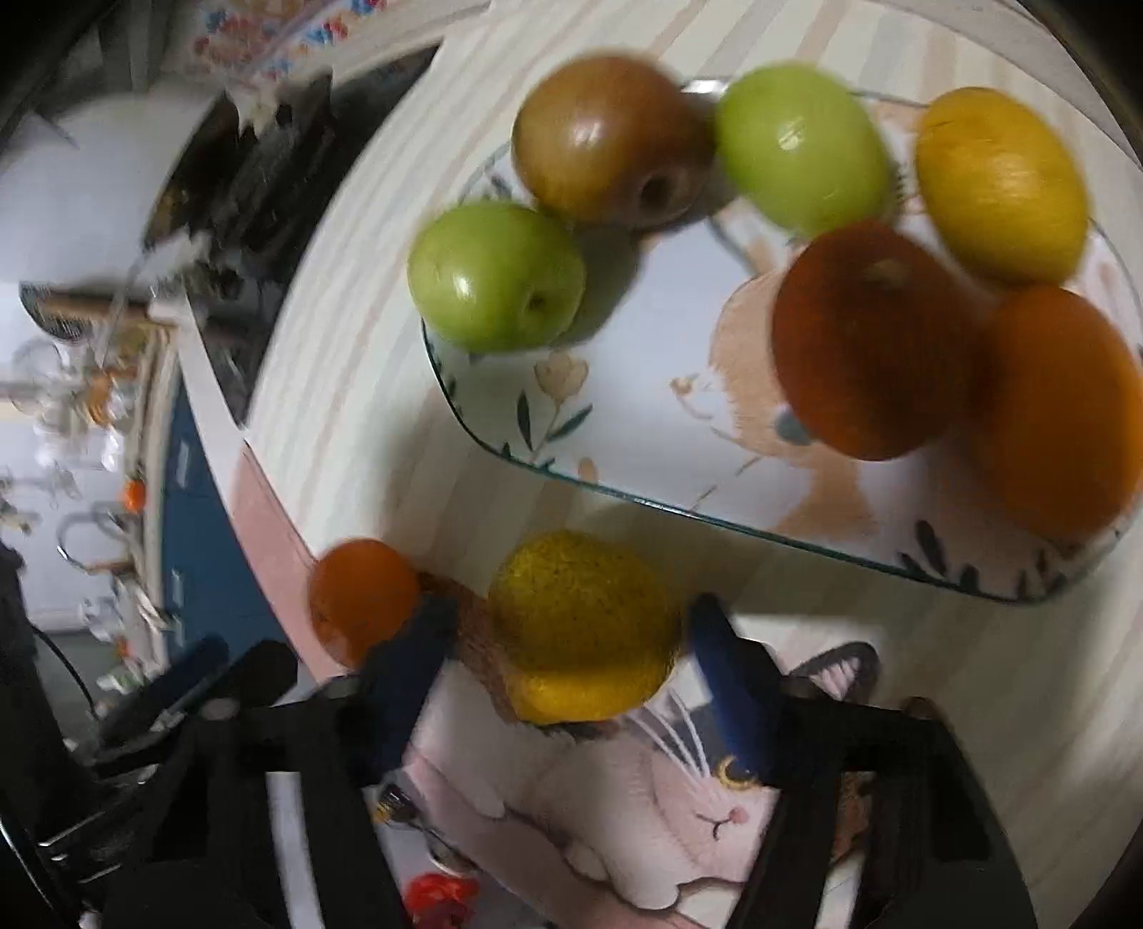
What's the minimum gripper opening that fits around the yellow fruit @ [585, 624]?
roughly 47 mm
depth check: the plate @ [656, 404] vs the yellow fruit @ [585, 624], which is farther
the plate
